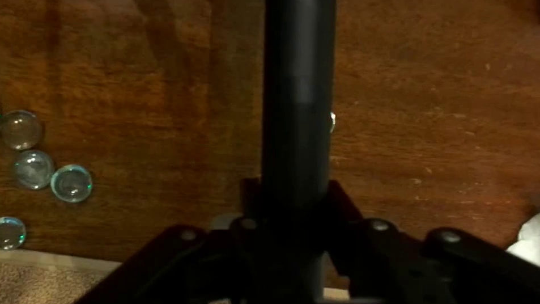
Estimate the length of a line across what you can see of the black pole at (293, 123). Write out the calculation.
Actual span: about 2.3 cm
Endpoints: (262, 123), (329, 124)
Span in pixels = sqrt((329 - 262)^2 + (124 - 123)^2) = 67 px
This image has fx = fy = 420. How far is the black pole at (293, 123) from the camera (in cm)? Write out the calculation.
Depth = focal length * actual span / span in pixels = 420 * 2.3 / 67 = 14.4 cm
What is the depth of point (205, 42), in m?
0.22
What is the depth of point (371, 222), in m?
0.13
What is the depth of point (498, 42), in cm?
26.2
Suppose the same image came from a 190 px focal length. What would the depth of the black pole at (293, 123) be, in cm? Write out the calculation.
Depth = focal length * actual span / span in pixels = 190 * 2.3 / 67 = 6.5 cm
